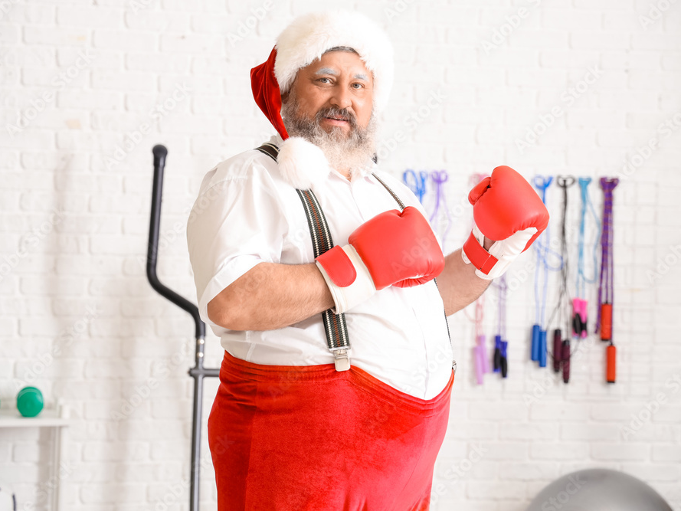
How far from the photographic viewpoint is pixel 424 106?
247 cm

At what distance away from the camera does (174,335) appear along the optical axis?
94.6 inches

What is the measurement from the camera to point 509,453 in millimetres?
2496

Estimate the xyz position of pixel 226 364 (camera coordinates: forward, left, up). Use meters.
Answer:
(1.28, 0.24, -0.23)

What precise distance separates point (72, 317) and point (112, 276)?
0.73ft

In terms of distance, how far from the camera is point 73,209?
2.36 m

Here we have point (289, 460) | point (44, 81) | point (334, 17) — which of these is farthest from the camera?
point (44, 81)

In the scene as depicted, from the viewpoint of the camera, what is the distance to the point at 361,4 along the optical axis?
244 cm

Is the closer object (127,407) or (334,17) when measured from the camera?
(334,17)

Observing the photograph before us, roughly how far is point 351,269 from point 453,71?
163cm

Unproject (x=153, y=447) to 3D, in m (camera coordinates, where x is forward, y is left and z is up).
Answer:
(2.41, 0.74, -0.76)

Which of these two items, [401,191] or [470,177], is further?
[470,177]

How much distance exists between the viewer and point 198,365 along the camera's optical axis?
2139 millimetres

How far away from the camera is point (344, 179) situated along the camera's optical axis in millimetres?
1348

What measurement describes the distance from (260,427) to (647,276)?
6.62 ft

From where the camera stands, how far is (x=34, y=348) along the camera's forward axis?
2.37m

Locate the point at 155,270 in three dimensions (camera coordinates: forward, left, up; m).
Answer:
(2.15, 0.66, -0.05)

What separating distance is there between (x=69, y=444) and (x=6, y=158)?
1.14 metres

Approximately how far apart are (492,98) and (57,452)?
7.32ft

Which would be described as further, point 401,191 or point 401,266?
point 401,191

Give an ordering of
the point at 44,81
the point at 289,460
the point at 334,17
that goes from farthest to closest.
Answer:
the point at 44,81, the point at 334,17, the point at 289,460

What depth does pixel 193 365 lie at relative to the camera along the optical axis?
2.42 m

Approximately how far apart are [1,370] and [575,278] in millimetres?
2332
